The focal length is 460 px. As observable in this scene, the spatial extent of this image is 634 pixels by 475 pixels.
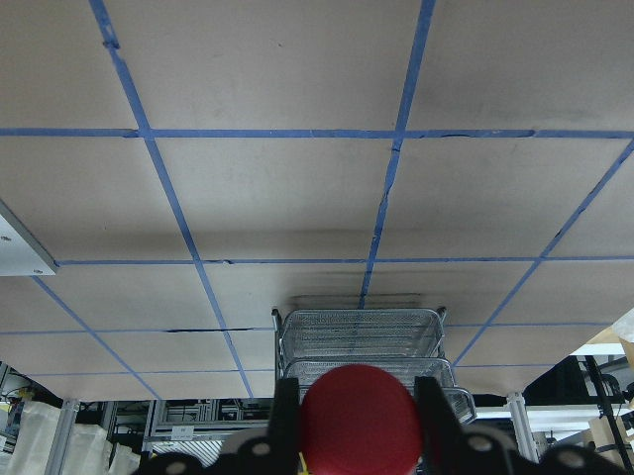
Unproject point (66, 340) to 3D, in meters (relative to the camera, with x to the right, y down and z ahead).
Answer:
(-0.473, 0.190, 0.858)

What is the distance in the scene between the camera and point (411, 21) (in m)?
0.34

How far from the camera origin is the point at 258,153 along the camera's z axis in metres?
0.46

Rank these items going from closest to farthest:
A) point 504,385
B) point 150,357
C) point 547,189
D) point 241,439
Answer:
point 241,439, point 547,189, point 150,357, point 504,385

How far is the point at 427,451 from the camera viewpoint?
0.443 feet

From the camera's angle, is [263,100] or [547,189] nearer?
[263,100]

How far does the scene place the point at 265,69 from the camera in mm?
377

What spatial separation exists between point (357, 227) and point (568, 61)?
28.1cm

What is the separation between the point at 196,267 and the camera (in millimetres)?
642

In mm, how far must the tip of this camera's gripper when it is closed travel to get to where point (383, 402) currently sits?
24

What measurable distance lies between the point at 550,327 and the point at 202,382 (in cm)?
76.9

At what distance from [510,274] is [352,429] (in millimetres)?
608

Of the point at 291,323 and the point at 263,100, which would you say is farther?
the point at 291,323

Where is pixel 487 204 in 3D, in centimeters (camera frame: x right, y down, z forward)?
(19.6, -4.1, 53.6)

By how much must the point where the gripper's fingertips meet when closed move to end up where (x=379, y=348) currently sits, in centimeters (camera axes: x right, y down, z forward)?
(9.9, 14.5, 69.0)

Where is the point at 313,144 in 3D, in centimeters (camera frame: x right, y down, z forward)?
(-0.6, -9.3, 45.0)

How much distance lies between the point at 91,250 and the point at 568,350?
0.92 metres

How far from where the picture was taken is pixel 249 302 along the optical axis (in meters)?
0.74

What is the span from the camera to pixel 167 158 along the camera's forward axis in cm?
46.1

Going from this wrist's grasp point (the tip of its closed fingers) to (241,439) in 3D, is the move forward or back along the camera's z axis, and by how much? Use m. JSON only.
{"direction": "back", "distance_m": 0.044}

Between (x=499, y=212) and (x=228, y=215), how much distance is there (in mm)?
323

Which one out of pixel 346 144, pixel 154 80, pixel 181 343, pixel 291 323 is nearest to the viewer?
pixel 154 80

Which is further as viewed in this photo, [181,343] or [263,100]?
[181,343]

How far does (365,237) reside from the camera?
58.9cm

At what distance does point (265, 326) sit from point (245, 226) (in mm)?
308

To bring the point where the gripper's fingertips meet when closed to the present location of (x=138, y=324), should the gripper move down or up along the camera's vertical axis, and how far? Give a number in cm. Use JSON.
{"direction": "down", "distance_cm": 9.0}

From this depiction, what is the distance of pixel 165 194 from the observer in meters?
0.51
